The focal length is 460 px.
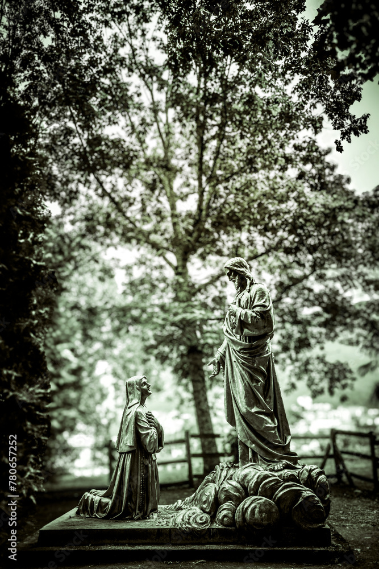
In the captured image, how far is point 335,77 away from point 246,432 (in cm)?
467

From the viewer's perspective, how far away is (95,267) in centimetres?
1648

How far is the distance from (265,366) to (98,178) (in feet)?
26.8

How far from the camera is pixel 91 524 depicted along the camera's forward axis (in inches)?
236

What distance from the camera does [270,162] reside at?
11.5 meters

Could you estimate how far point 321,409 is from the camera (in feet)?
72.7

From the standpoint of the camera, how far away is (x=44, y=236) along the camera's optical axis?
902cm

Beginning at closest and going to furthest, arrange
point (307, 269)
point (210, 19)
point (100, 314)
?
point (210, 19) < point (307, 269) < point (100, 314)

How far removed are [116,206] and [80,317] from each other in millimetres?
5315

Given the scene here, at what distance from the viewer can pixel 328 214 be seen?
12.1 meters

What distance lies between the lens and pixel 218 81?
11.2m

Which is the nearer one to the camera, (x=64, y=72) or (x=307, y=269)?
(x=64, y=72)

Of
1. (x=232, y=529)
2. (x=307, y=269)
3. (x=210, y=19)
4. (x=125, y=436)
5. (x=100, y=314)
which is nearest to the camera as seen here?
(x=232, y=529)

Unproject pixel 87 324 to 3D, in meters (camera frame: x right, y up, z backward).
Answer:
(-3.74, -1.47, -16.69)

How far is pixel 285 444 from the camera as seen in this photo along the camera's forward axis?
615 cm

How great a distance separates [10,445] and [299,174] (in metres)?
8.84

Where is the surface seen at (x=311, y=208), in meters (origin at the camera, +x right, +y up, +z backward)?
(3.19, 1.99, -11.97)

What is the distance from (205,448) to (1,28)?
10.5 m

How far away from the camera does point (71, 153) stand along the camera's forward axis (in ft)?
41.1

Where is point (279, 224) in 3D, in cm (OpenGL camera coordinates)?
(237, 158, -1202)

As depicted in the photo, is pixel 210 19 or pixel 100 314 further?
pixel 100 314

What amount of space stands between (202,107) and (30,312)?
7.27 m
